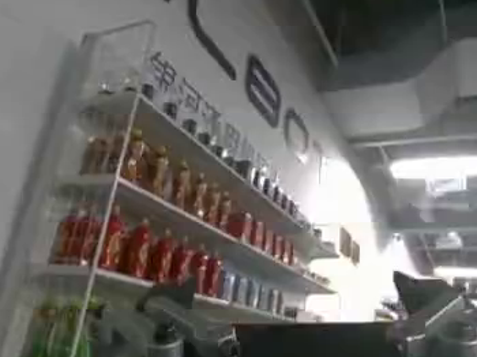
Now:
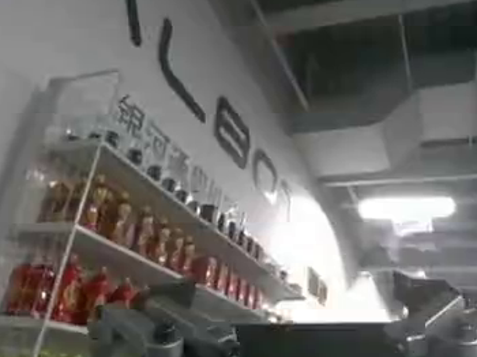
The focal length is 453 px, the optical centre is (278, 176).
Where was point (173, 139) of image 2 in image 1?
[205, 96]
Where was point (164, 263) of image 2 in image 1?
[202, 217]
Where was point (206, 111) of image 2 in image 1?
[236, 67]
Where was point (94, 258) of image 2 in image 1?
[136, 209]
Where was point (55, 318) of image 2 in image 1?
[102, 266]
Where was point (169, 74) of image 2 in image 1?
[199, 30]
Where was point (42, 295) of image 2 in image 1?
[89, 243]
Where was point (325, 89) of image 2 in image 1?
[355, 44]
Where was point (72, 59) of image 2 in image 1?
[104, 14]
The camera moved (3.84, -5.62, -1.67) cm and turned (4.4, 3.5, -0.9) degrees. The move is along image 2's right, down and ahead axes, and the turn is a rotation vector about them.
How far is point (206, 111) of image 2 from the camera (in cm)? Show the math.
Same point in image 1: (236, 67)
Lens distortion: small
With the camera's turn undone = (236, 67) rotated by (-4.4, -3.5, 0.9) degrees = (210, 102)
Parallax in y = 102 - 111 = -9 px, too small to triangulate
Depth ~ 327.1 cm
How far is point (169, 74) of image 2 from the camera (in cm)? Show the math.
Same point in image 1: (199, 30)
Lens distortion: small
With the camera's turn undone = (199, 30) rotated by (-4.4, -3.5, 0.9) degrees = (174, 65)
Parallax in y = 65 - 74 = -9 px, too small to triangulate
Depth ~ 280.6 cm
